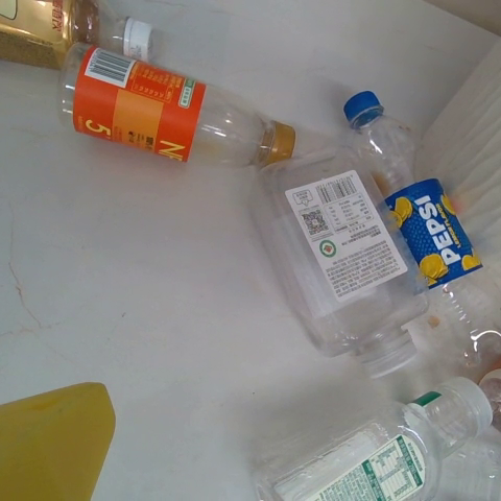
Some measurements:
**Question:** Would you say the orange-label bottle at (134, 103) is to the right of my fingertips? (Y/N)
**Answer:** N.

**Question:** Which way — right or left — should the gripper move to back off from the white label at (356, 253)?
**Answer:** Left.

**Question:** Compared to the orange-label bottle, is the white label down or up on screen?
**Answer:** Down.

